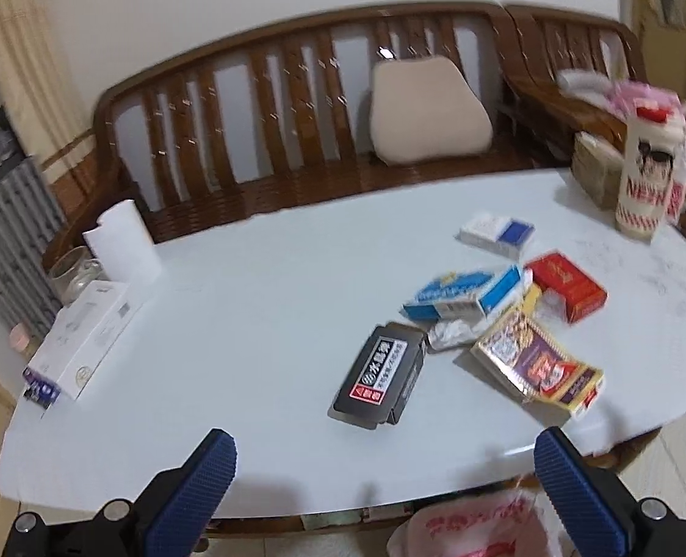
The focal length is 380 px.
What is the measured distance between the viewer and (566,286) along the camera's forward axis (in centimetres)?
34.3

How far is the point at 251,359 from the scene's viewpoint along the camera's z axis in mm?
387

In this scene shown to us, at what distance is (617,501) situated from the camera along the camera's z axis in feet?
0.18

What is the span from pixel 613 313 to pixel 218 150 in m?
1.38

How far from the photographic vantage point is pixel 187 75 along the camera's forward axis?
122.4 centimetres

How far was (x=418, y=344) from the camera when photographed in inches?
12.75

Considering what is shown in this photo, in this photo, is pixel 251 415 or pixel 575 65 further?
pixel 575 65

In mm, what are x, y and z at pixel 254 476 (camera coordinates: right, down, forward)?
(-81, 167, 286)

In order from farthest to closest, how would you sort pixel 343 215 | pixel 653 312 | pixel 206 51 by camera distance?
pixel 206 51
pixel 343 215
pixel 653 312

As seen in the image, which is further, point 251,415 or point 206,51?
point 206,51

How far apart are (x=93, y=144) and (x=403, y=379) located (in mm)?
1521

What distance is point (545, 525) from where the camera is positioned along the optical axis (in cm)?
40.0

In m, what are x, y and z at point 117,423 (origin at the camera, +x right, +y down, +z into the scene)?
(-0.264, 0.154, 0.350)

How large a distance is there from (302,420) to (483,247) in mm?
301

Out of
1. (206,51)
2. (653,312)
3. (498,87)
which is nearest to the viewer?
(653,312)

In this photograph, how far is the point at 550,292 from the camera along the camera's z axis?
34.7 cm

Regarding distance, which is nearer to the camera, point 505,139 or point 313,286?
point 313,286

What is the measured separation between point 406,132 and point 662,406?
1.10 metres

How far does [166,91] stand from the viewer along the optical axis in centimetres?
123.5

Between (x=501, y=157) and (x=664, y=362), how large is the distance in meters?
1.07

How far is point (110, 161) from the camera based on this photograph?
1220 mm

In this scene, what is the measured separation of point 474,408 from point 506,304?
0.10 meters

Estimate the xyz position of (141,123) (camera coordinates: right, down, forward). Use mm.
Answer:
(-836, -655, 1291)
